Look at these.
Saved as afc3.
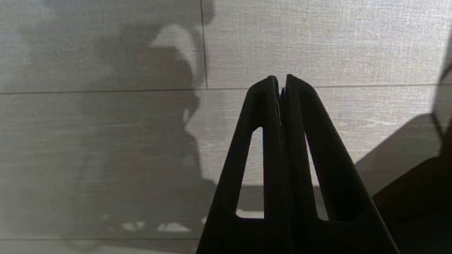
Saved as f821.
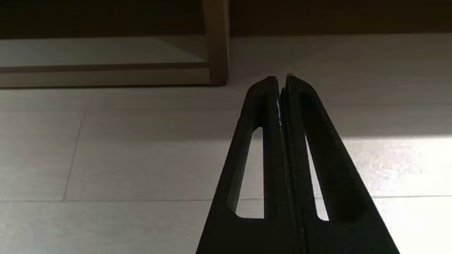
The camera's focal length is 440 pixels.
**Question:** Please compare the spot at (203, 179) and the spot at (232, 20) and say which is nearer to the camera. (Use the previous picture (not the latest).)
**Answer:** the spot at (232, 20)

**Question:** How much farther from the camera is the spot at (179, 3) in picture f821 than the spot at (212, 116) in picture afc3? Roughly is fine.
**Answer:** 46 cm

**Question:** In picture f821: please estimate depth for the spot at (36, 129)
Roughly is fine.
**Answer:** 87 cm

